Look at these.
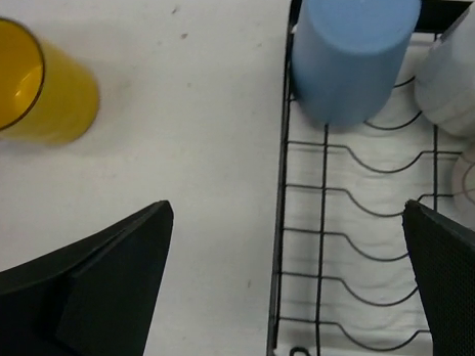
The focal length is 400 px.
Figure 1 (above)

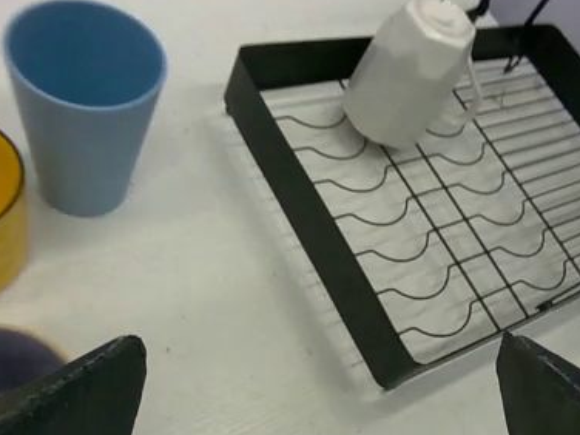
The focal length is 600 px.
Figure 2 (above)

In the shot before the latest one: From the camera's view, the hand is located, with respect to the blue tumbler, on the left.
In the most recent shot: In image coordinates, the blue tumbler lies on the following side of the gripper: left.
